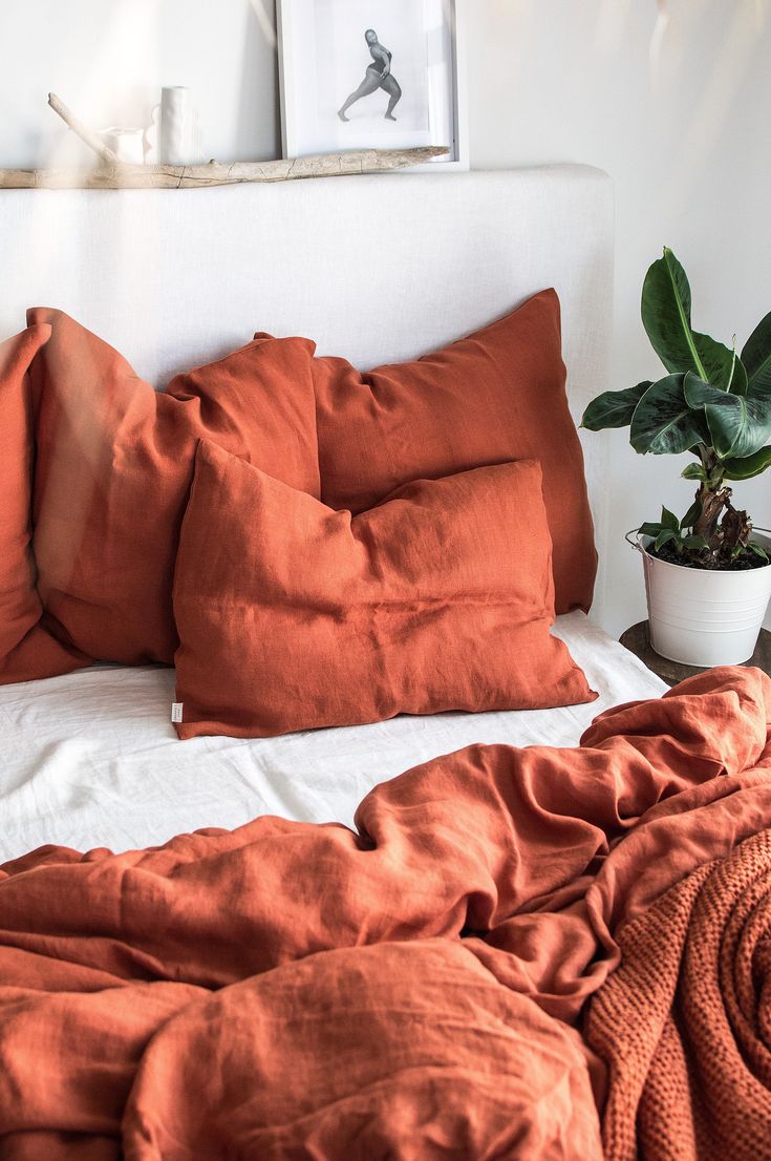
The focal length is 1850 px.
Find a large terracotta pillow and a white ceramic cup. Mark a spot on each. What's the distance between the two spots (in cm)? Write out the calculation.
Large terracotta pillow: pixel (362, 603), depth ~ 265.5 cm
White ceramic cup: pixel (176, 126), depth ~ 284.3 cm
Offset in the image plane ~ 78.4 cm
Depth offset = 284.3 - 265.5 = 18.8 cm
Total distance = sqrt(offset in the image plane**2 + depth offset**2) = sqrt(78.4**2 + 18.8**2) = 80.6 cm
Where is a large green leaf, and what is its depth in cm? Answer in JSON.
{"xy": [679, 325], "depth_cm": 297.1}
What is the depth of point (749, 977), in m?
1.92
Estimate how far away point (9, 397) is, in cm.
265.8
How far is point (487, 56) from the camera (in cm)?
311.6
